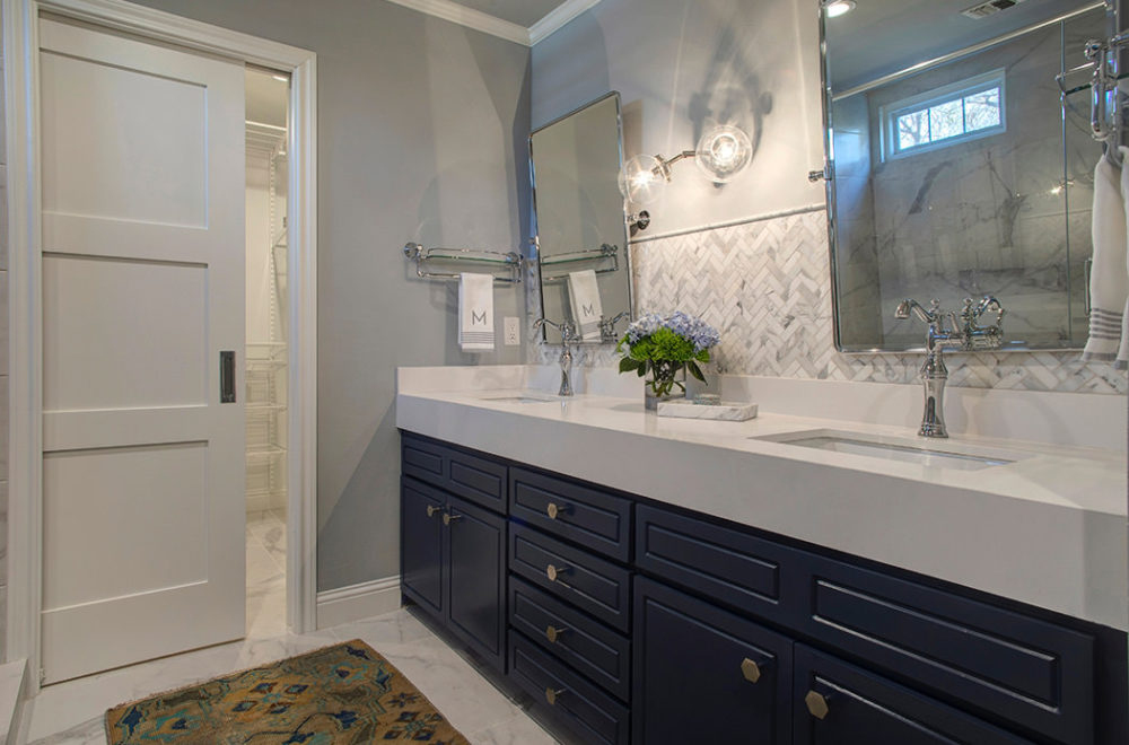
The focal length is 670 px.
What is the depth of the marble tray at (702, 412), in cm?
168.7
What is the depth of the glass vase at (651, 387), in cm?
194.8
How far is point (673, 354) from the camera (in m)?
1.903
